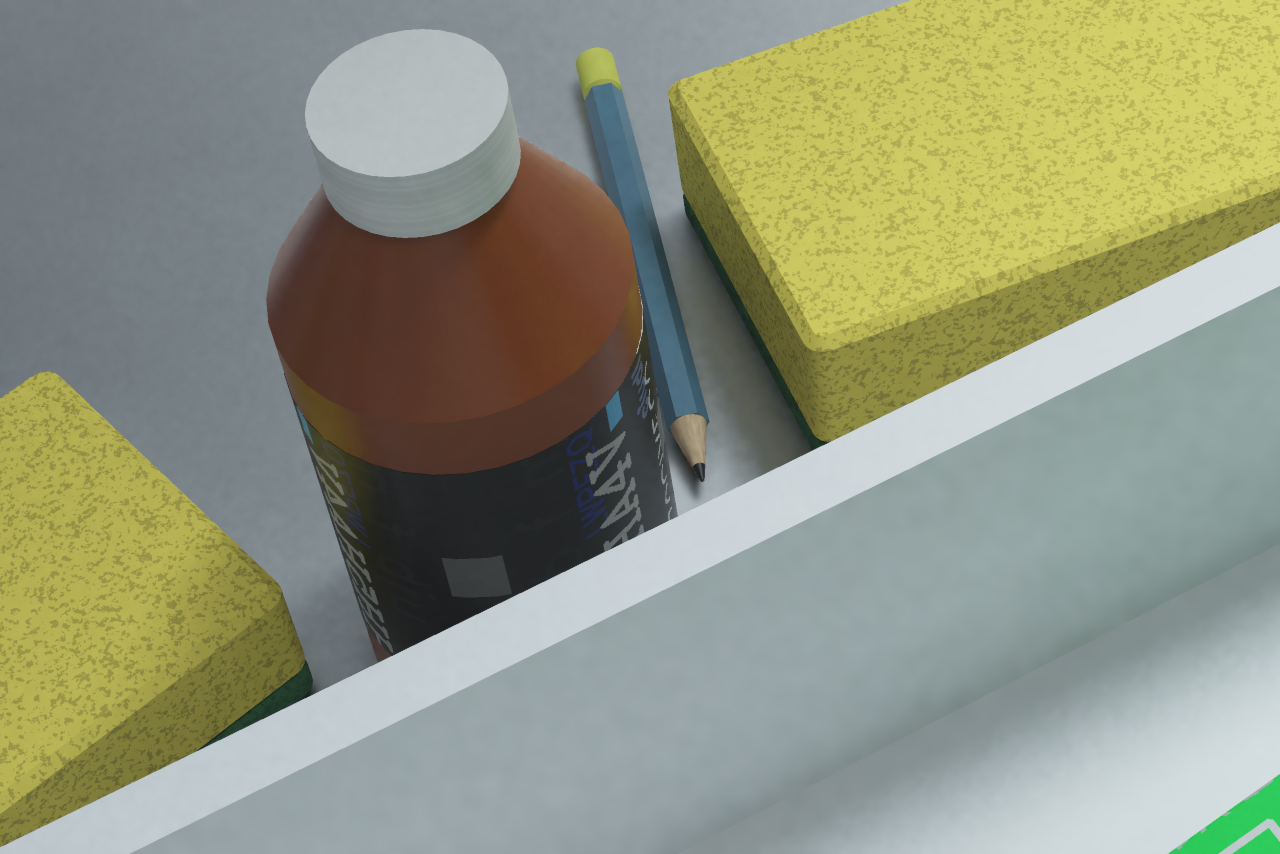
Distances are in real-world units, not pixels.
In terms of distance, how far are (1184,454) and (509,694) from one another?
122mm

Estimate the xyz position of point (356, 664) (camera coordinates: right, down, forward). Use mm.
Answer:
(-50, 42, 527)

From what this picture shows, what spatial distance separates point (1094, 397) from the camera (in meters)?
0.457

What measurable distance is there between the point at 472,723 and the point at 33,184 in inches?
8.71

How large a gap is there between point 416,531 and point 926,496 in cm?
8.1

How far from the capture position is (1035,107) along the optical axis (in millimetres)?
544

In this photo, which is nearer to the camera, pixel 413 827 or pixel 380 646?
pixel 413 827

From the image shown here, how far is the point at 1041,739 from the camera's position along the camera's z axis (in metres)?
0.498

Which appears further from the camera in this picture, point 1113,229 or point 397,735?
point 1113,229

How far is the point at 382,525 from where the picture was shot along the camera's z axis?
47.1 cm

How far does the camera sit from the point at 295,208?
23.55 inches

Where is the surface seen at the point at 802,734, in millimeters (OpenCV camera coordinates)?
(27, 50, 485)

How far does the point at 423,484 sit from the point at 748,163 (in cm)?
11.7

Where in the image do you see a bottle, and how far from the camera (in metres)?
(460, 343), 0.440 metres

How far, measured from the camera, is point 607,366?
0.454 metres

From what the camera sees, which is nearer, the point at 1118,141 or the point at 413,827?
the point at 413,827

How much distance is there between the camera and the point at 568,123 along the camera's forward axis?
605 millimetres

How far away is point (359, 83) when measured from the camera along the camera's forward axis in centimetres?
43.5
